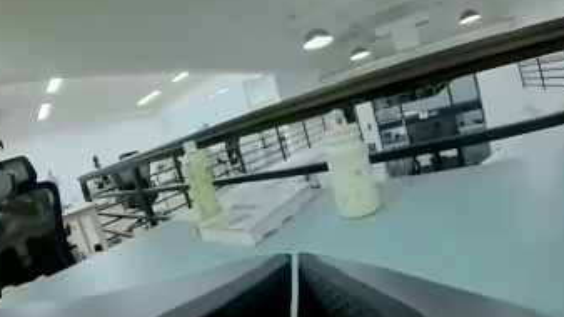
the white bottle at <356, 194> real width	7.1cm.
camera range to the white bottle at <356, 194>	43.3cm.
the white bottle at <356, 194> end-to-end length	18.0cm.
